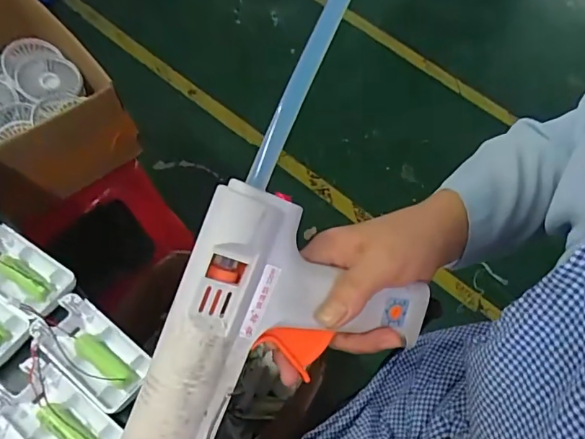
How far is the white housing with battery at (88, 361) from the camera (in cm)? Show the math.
Opposite edges: (59, 302), (142, 382)
Physical size ≈ 8.4 cm
Size in pixels = sqrt((142 - 59)^2 + (382 - 302)^2) = 115 px
Focal length ≈ 480 px
Distance = focal length * physical size / size in pixels = 480 * 8.4 / 115 = 35.1 cm
